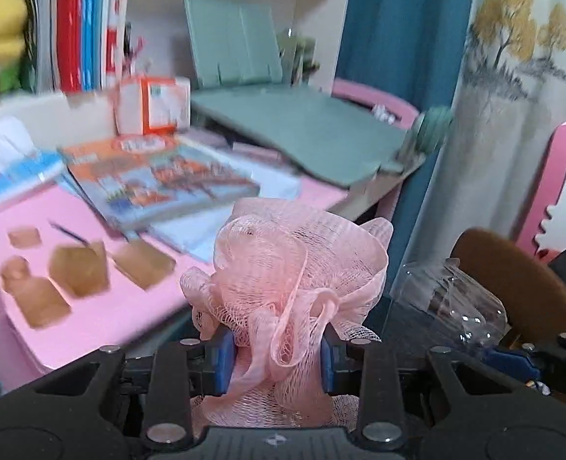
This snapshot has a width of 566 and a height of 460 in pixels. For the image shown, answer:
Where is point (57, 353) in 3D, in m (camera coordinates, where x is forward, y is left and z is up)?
(0.202, 0.151, -0.082)

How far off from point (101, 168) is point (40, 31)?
0.780 ft

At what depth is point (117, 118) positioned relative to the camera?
0.523 meters

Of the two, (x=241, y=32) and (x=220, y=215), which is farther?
(x=241, y=32)

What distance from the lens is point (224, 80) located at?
746 millimetres

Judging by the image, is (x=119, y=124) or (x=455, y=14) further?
(x=455, y=14)

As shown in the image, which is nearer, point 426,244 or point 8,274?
point 8,274

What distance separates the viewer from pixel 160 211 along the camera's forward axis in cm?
33.9

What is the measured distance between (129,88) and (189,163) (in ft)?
0.589

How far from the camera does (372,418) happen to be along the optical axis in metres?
0.062

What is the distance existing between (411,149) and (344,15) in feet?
2.187

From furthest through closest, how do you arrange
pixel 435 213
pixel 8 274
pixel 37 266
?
pixel 435 213 > pixel 37 266 > pixel 8 274

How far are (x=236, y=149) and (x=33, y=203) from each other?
31.8 cm

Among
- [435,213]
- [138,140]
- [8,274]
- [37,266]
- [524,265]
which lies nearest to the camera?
[8,274]

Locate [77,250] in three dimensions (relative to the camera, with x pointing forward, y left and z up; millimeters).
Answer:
(247, 155, -15)

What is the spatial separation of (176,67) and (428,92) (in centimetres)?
70.8

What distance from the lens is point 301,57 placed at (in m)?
1.062

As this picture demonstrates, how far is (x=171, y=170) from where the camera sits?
1.403 feet

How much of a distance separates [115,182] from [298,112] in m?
0.442

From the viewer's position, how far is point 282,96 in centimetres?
79.9

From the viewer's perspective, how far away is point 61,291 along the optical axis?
24.4cm

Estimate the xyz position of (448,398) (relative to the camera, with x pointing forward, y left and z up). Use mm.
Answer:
(65, -35, -35)

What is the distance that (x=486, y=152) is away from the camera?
94.4 centimetres
